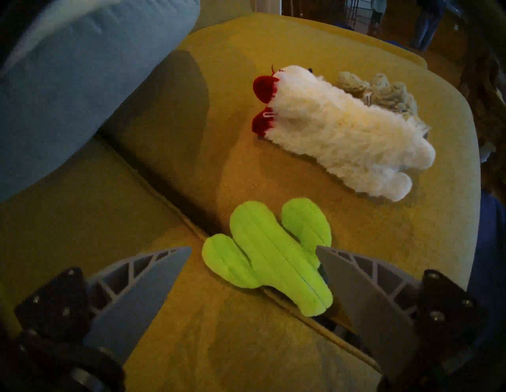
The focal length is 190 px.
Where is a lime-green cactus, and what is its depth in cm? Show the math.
Pixel: (262, 255)
Edges: (262, 285), (300, 198)
Size in the image = √((300 - 262)² + (285 - 198)²) = 95 px
Real size ≈ 7.5 cm
Depth = focal length × real size / size in the image = 190 × 7.5 / 95 = 15.0 cm
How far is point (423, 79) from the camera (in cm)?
28.8
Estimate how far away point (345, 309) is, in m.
0.08
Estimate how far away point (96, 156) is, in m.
0.23
